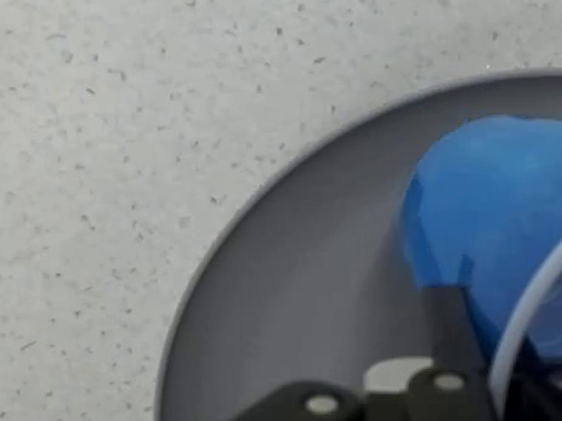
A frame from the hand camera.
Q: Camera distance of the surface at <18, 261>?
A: The camera is 31.1 cm from the surface at <18, 261>.
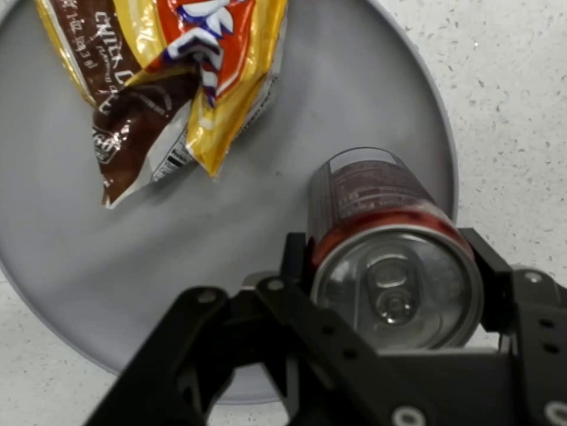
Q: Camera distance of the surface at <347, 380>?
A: The camera is 7.7 cm from the surface at <347, 380>.
